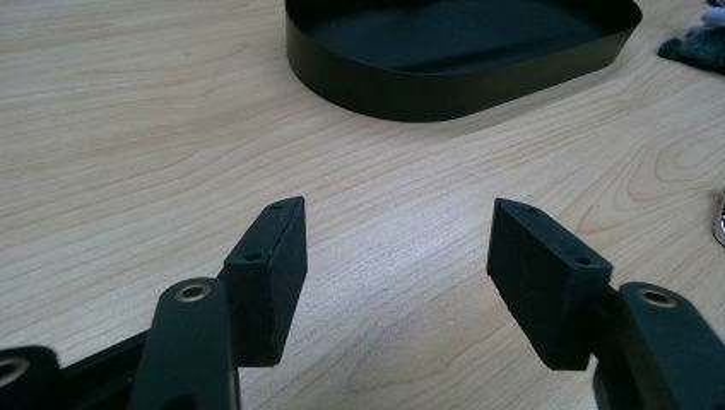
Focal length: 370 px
Query: In this picture, how far from the camera is the spot at (x=580, y=311) (cm)? No need to be exact. Just the number.
Result: 7
Query: In this picture, how far from the camera is the spot at (x=465, y=279) (cm)? No need to be exact. Just the number.
Result: 15
Query: In this picture, how far from the camera is the spot at (x=79, y=250) (cm)? No need to be exact. Just the number.
Result: 14
Query: In this picture, how far from the camera is the spot at (x=477, y=238) (cm)? No need to be exact. Just the number.
Result: 17
